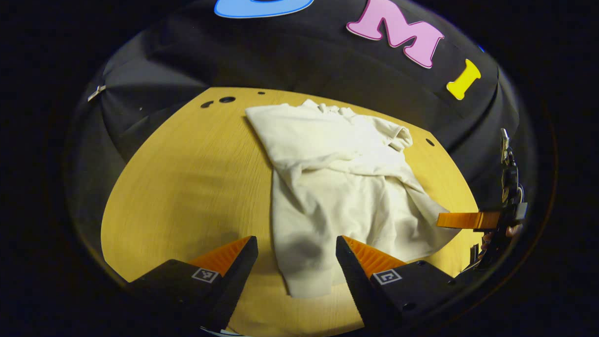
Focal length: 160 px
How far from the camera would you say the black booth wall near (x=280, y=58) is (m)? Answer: about 0.368 meters
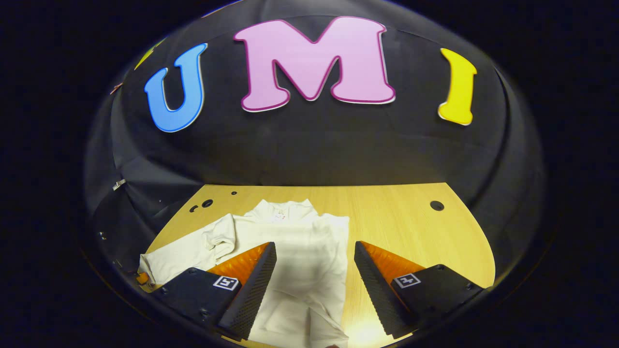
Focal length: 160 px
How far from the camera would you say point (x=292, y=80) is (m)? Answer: about 0.279 meters
